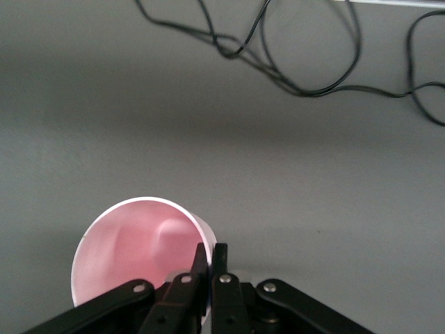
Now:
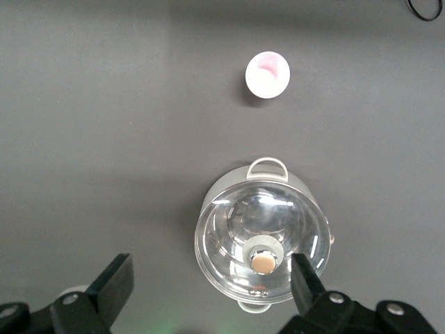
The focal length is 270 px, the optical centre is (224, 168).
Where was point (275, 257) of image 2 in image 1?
out of view
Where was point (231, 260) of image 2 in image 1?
out of view
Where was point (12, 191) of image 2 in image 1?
out of view
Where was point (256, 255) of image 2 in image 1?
out of view
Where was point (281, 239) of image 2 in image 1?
out of view
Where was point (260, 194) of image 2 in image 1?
out of view
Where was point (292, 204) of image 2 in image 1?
out of view
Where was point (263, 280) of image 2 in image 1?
out of view
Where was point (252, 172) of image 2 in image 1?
out of view
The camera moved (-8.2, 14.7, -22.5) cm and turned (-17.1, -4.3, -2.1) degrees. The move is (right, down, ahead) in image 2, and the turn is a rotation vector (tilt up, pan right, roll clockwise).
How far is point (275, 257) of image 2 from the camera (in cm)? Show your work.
Match in image 1: out of view, so can't triangulate
Estimated depth ≈ 41.9 cm
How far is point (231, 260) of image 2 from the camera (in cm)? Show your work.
Match in image 1: out of view, so can't triangulate
Estimated depth ≈ 53.8 cm
